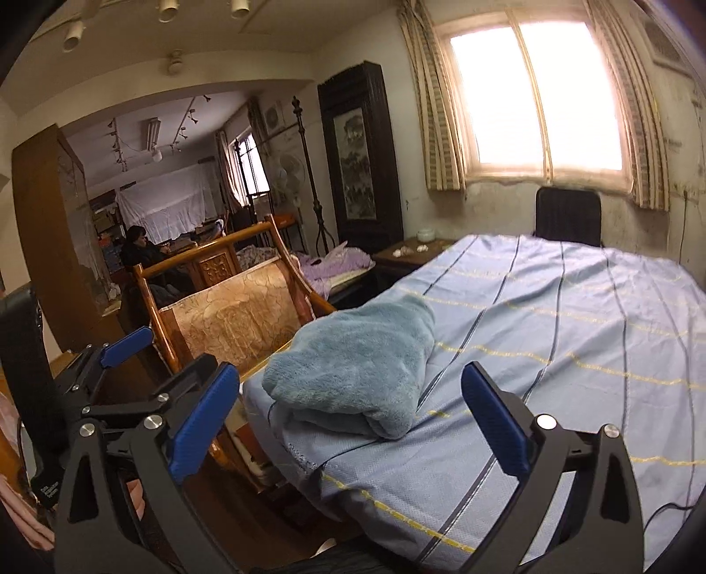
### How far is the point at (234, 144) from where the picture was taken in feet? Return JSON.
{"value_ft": 12.1}

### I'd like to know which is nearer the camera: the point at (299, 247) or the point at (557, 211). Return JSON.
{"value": "point at (557, 211)"}

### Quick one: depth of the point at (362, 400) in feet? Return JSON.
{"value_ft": 0.9}

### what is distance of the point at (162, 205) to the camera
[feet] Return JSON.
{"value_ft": 12.6}

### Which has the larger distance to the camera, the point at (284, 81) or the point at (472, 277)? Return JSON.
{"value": "point at (284, 81)"}

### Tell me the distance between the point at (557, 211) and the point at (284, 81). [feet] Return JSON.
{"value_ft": 8.0}

